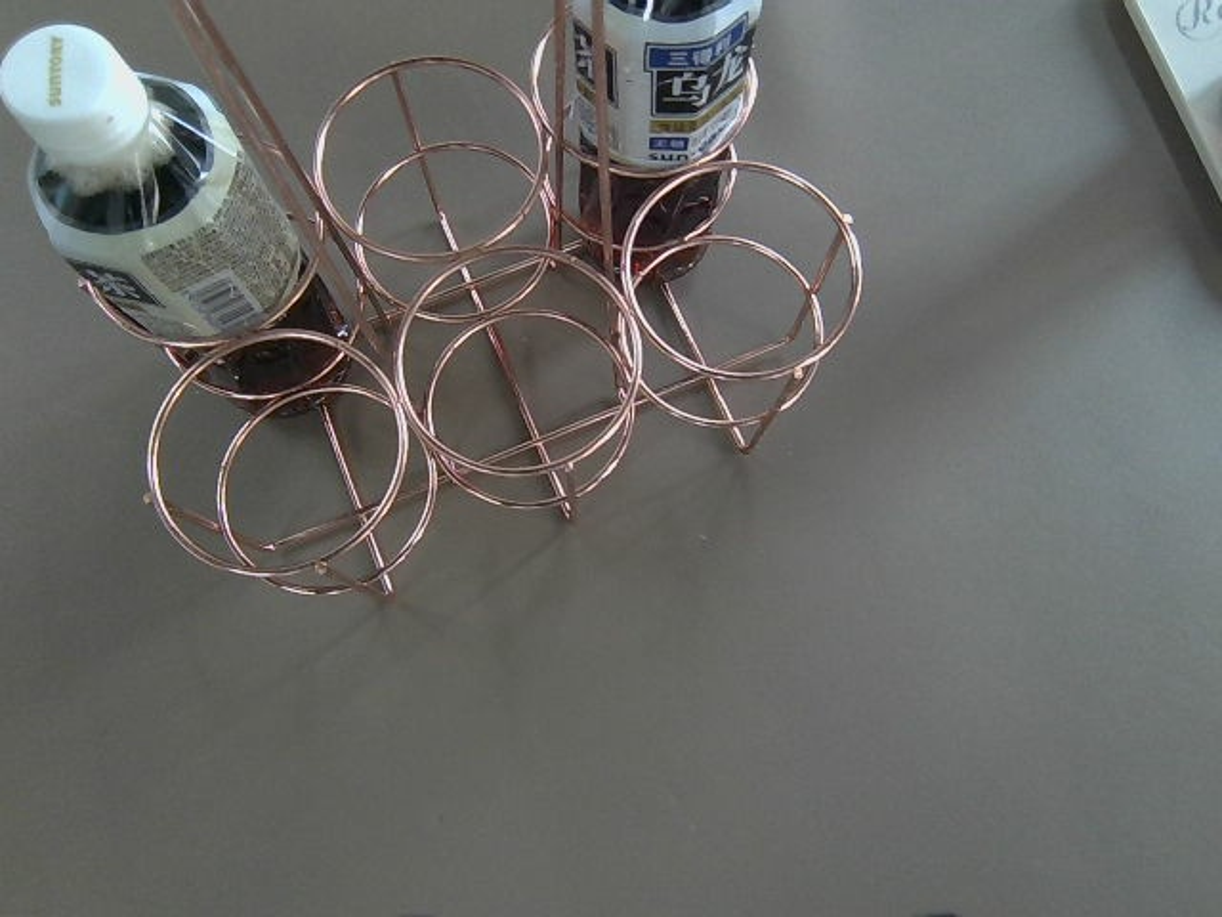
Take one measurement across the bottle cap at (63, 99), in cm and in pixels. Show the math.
Physical span ≈ 3.0 cm
Edges: (27, 129), (119, 55)
Span in the image = sqrt((119 - 27)^2 + (129 - 55)^2) = 118 px
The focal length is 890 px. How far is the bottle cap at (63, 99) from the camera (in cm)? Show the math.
Distance from the camera = focal length * physical span / span in the image = 890 * 3.0 / 118 = 22.6 cm
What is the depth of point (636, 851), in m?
0.378
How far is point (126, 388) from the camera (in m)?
0.428
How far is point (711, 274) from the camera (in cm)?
44.8
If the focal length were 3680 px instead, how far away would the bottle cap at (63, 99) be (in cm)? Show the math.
Distance from the camera = focal length * physical span / span in the image = 3680 * 3.0 / 118 = 93.6 cm
